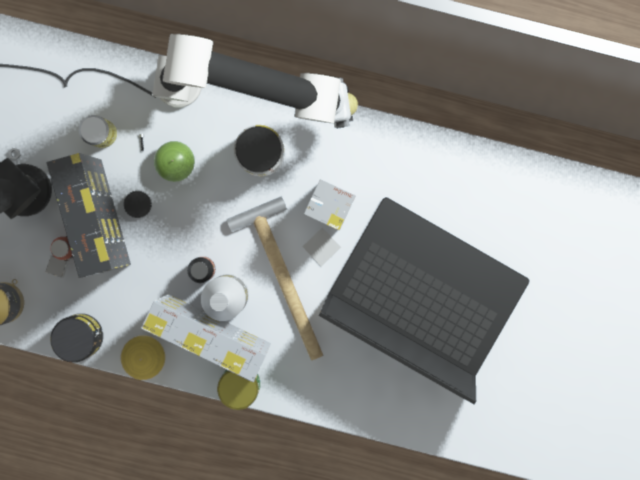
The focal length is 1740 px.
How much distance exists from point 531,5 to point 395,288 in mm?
1183

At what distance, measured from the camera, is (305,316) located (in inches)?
124.83

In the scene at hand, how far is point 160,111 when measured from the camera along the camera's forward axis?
10.458 ft

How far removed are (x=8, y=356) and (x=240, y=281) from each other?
3.913 ft

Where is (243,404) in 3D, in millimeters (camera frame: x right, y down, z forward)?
(-136, 292, 3083)

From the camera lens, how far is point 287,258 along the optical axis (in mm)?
3190

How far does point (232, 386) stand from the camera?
3083 millimetres

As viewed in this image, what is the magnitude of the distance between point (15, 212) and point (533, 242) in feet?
3.077

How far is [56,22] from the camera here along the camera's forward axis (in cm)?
410.4

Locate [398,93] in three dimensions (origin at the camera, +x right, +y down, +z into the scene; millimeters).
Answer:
(185, -346, 4105)

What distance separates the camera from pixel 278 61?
4105 mm

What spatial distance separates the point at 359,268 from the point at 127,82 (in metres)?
0.545

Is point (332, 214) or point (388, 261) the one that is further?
point (388, 261)

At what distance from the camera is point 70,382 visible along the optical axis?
13.493 ft

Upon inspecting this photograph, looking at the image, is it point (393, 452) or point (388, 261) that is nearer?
point (388, 261)

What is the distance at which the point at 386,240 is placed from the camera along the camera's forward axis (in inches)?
125.12

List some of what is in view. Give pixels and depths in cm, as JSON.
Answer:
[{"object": "hammer", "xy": [278, 266], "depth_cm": 316.5}, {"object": "box", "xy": [329, 204], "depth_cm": 298.7}]

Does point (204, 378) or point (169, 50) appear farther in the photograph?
point (204, 378)
